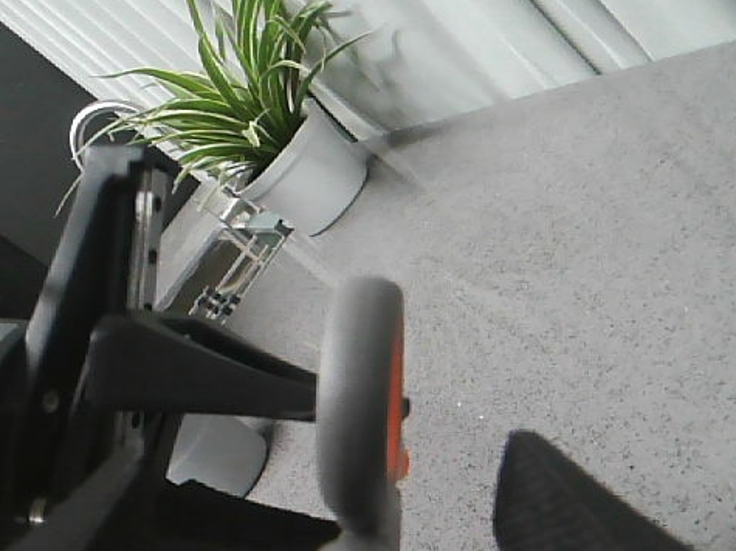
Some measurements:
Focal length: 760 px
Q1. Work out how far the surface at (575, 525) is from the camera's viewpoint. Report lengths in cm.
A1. 8.6cm

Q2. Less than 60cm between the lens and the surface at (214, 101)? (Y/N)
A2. N

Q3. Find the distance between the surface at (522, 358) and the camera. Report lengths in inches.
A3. 22.3in

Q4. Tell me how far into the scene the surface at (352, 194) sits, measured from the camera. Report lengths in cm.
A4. 111.0cm

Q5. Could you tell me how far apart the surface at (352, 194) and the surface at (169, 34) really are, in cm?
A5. 52.6cm

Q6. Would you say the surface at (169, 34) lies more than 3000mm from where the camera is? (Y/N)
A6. N

